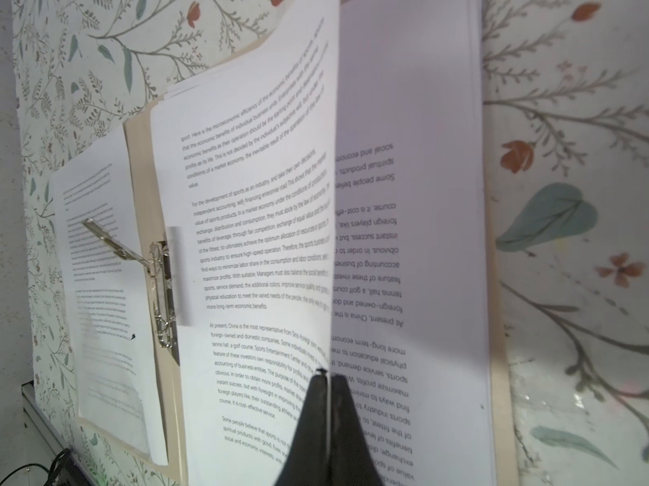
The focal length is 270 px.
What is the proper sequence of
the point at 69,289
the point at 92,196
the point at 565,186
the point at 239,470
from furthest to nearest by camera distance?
the point at 69,289
the point at 92,196
the point at 239,470
the point at 565,186

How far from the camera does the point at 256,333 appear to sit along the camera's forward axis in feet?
0.597

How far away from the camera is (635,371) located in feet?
0.300

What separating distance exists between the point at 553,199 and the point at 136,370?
0.346 metres

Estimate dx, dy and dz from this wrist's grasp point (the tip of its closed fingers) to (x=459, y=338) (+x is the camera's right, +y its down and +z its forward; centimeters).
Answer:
(5.7, -1.0, 2.1)

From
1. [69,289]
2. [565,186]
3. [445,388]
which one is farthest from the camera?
[69,289]

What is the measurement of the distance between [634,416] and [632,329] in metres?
0.028

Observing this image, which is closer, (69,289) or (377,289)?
(377,289)

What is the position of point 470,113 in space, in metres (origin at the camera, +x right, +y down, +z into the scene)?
(0.059, -0.049, 0.107)

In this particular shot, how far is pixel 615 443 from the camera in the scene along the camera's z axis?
9.6cm

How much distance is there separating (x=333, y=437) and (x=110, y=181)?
12.15 inches

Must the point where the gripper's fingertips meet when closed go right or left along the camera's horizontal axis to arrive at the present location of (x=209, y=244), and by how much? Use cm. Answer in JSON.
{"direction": "left", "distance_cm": 8.3}

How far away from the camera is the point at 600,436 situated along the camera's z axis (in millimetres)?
98

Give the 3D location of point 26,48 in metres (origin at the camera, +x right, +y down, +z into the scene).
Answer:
(-0.415, -0.255, 0.381)

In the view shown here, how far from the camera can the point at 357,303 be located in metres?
0.141

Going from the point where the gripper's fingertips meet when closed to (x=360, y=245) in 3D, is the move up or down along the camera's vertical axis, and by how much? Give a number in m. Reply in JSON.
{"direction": "up", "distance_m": 0.047}

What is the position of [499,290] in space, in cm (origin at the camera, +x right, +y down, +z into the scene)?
(7.2, 1.8, 10.9)

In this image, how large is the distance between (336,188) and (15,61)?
58.7 cm

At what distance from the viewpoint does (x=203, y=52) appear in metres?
0.191

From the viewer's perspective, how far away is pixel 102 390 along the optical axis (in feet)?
1.070

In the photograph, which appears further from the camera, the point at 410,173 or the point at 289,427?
the point at 289,427

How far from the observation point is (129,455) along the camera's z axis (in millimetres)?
305

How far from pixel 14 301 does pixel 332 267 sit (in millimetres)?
673

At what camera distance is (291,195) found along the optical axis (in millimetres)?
156

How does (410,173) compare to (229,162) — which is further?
(229,162)

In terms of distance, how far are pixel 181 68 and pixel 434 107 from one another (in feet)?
0.635

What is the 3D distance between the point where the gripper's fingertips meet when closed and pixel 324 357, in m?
0.061
